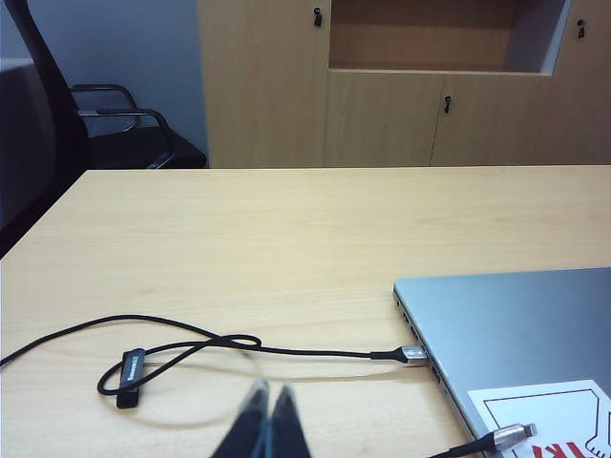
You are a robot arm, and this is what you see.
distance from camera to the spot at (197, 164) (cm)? 190.0
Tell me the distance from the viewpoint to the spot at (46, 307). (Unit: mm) 376
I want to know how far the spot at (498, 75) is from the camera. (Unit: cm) 192.4
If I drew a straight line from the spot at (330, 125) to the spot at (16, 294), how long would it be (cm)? 165.1
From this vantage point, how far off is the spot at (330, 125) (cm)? 191.9
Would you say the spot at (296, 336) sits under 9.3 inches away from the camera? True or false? False
